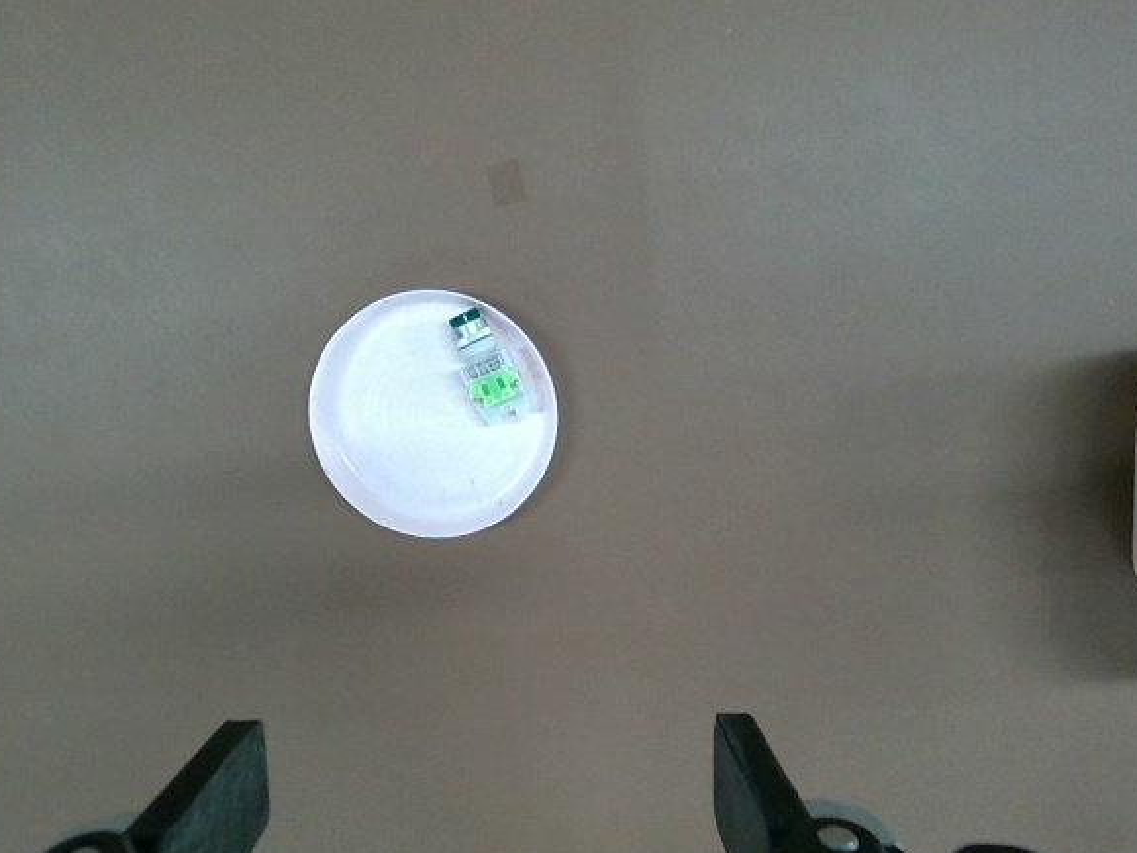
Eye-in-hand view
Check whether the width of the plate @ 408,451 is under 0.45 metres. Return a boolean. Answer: true
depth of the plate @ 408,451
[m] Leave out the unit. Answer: 0.581
